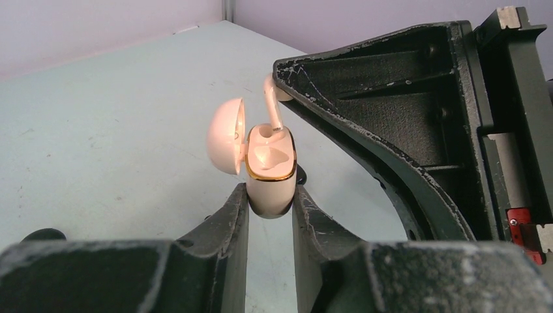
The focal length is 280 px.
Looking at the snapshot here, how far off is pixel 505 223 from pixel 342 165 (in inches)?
13.13

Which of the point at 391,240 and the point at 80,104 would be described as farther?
the point at 80,104

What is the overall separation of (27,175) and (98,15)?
39.2cm

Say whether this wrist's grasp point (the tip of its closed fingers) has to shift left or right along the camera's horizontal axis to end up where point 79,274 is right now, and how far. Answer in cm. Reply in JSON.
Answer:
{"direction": "left", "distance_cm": 2.0}

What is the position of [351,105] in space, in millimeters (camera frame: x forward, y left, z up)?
(132, -35, 24)

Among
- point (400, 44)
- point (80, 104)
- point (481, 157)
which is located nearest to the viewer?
point (481, 157)

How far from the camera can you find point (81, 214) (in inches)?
12.81

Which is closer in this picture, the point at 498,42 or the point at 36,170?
the point at 498,42

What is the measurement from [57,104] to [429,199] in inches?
22.34

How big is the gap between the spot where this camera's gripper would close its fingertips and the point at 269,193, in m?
0.031

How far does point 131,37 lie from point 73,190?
45.4 cm

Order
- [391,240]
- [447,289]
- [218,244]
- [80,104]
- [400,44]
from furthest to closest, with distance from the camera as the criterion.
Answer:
[80,104], [391,240], [400,44], [218,244], [447,289]

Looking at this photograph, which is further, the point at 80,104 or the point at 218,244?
the point at 80,104

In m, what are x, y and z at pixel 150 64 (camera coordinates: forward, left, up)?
(0.593, 0.272, 0.197)

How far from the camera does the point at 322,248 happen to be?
2.75 inches

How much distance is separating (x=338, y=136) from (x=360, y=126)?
18 millimetres

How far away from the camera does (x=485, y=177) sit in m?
0.105

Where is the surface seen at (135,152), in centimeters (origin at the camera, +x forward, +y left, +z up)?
(40.6, 20.8, 0.7)

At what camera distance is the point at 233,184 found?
1.262 ft

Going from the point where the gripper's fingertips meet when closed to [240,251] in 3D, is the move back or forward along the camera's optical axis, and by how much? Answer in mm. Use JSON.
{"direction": "back", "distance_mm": 55}

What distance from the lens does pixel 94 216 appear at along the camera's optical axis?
32.4cm

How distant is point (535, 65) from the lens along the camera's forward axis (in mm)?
105

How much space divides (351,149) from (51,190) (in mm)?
379

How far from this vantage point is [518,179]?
104 millimetres

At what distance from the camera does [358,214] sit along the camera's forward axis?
14.59 inches

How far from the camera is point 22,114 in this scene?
0.438 m

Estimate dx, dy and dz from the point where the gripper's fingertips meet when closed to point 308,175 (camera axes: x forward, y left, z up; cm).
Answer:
(26.1, -4.6, -0.9)
